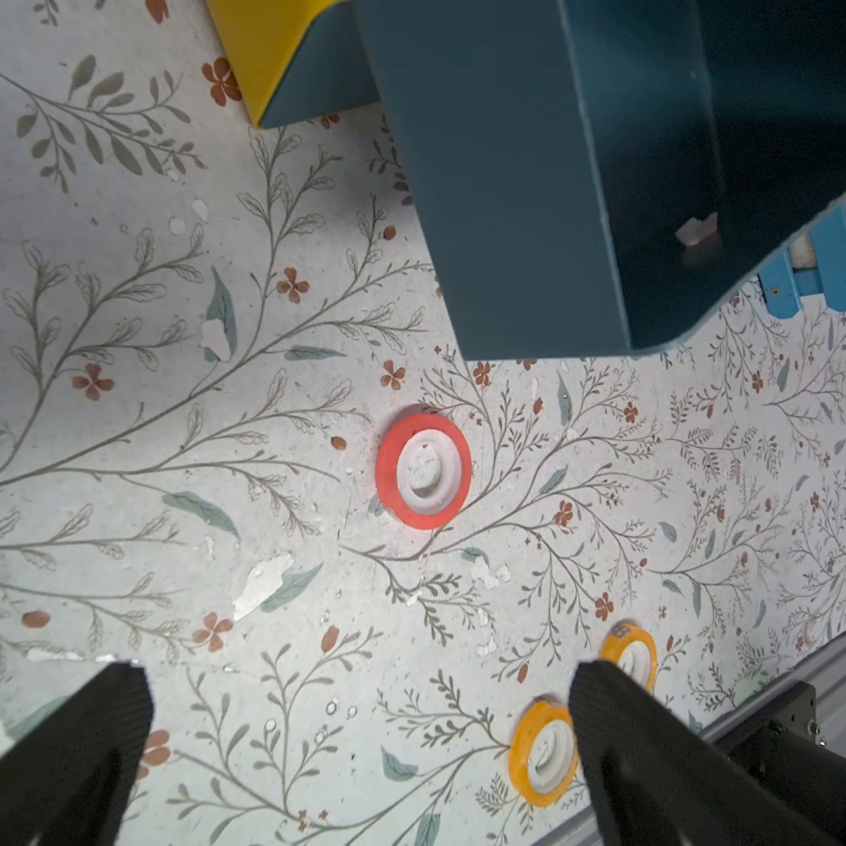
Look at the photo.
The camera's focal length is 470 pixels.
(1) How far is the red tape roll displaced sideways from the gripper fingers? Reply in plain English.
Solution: Looks like 0.028m to the right.
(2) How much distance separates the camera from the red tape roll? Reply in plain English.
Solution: It's 0.241m away.
